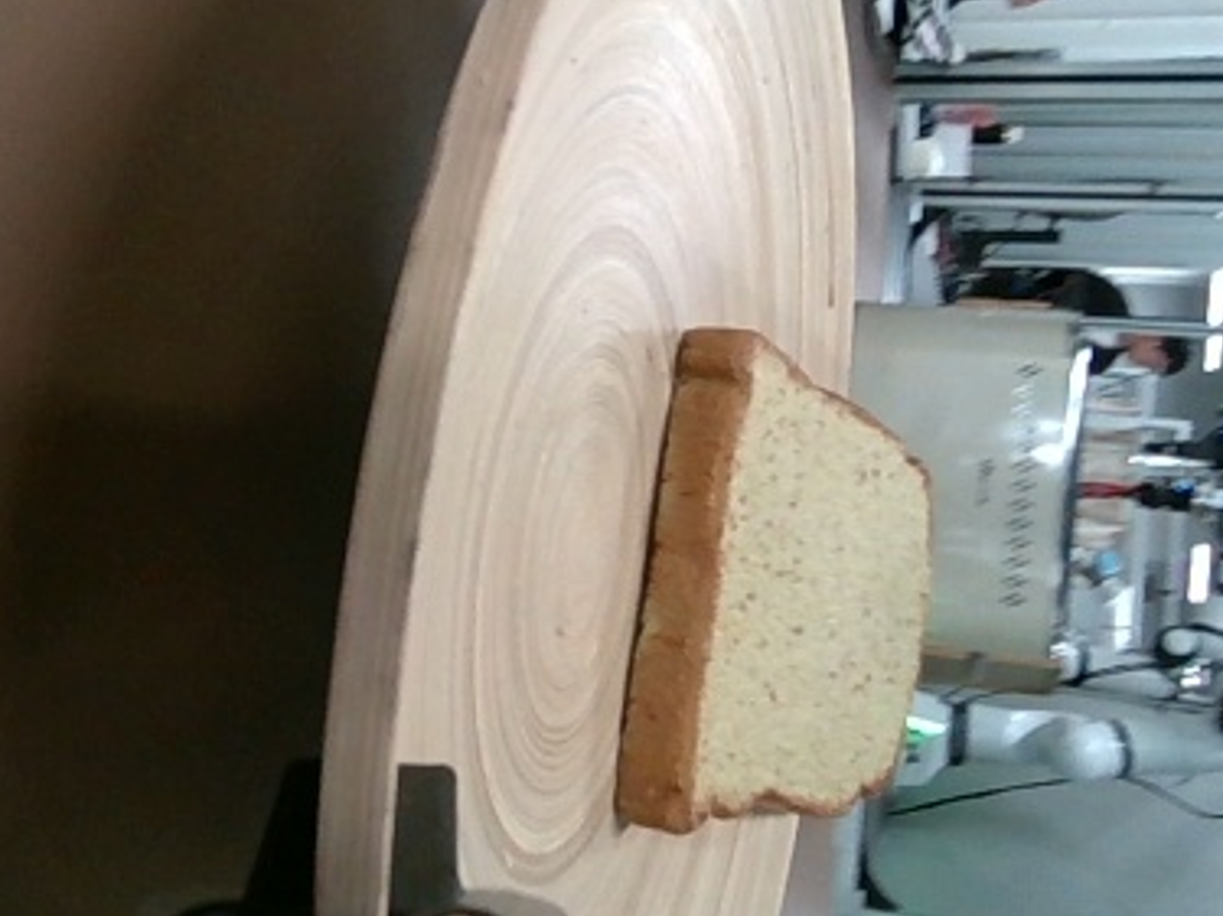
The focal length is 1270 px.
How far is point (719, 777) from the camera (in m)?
0.268
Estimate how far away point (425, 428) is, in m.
0.118
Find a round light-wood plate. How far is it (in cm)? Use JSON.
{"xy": [644, 180], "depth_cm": 23.9}
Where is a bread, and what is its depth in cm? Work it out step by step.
Pixel: (787, 555)
Opposite edges: (754, 809), (816, 386)
Apparent size = √((816 − 754)² + (809 − 386)²) = 428 px
Real size ≈ 9.9 cm
Distance from the camera = focal length × real size ÷ apparent size = 1270 × 9.9 ÷ 428 = 29.4 cm
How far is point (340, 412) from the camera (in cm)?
22.3
